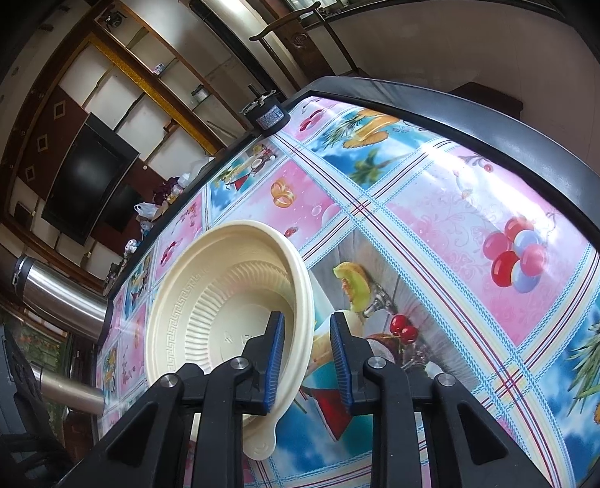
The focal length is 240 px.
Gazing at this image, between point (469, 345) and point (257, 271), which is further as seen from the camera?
point (257, 271)

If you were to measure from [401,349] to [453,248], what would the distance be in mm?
60

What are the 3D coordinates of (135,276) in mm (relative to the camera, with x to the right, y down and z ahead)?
(-337, 61, 396)

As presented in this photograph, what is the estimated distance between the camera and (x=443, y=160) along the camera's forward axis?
13.8cm

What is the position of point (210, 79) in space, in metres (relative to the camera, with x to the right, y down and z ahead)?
(-0.739, -1.376, 1.504)

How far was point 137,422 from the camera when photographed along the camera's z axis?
43 millimetres

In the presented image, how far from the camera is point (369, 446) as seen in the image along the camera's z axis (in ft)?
0.26

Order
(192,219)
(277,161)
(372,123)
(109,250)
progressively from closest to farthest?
(372,123) < (277,161) < (192,219) < (109,250)

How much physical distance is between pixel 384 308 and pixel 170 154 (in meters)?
2.27

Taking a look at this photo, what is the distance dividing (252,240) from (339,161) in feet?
0.36

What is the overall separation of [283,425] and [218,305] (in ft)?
0.34

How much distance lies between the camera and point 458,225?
0.11 meters

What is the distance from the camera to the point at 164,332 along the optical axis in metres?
0.15

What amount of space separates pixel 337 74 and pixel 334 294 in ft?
4.66

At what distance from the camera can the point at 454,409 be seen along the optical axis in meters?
0.04

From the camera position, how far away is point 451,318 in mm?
93

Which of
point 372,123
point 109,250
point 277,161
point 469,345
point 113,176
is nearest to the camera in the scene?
point 469,345

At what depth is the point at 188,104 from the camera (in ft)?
5.13

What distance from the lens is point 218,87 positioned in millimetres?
1574

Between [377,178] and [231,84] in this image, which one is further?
[231,84]

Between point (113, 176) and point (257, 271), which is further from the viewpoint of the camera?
point (113, 176)

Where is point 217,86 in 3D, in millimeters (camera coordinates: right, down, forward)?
(-687, -1324, 1565)

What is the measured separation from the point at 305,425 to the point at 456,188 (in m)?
0.17
